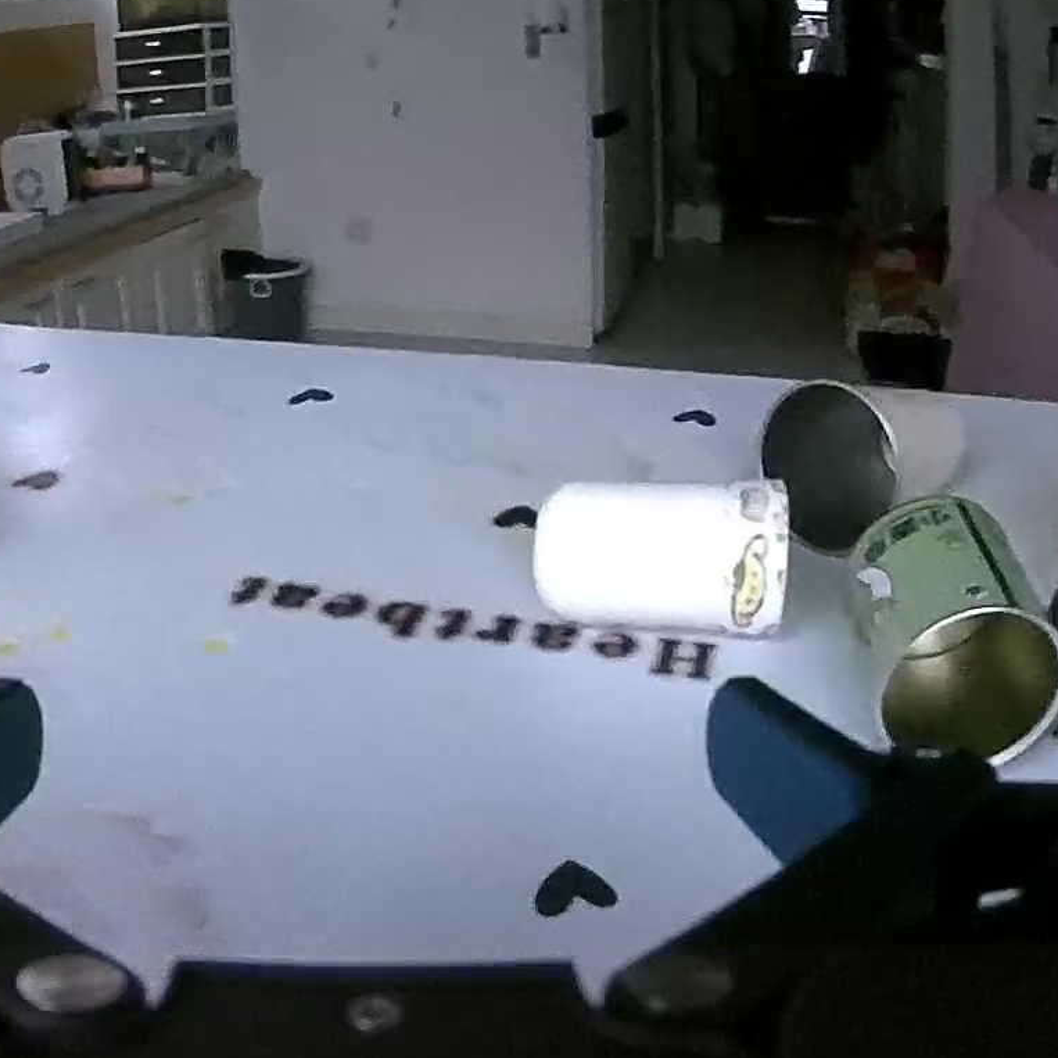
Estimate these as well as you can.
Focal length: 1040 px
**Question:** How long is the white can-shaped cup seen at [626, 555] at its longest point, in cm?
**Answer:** 10.0 cm or so.

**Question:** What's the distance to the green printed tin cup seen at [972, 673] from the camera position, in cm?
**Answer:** That's 30.2 cm.

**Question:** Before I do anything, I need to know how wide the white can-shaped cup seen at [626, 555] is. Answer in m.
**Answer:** Probably around 0.057 m.

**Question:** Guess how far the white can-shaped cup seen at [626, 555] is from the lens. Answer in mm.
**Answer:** 389 mm from the camera.

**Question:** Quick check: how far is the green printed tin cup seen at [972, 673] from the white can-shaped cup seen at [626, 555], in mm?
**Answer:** Approximately 141 mm.

